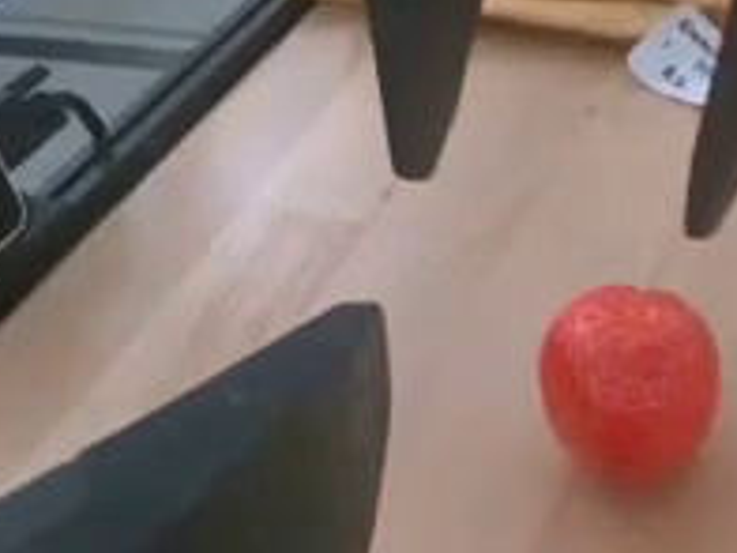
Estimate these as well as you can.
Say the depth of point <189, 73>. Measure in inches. I'd estimate 19.2 in.
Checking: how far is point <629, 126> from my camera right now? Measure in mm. Looks like 405 mm.
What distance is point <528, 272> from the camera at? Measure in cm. 35.9 cm, roughly.
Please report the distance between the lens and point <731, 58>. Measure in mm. 219 mm, roughly.
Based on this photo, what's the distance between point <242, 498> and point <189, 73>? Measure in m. Just about 0.425 m.
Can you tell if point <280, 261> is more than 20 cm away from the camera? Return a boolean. true
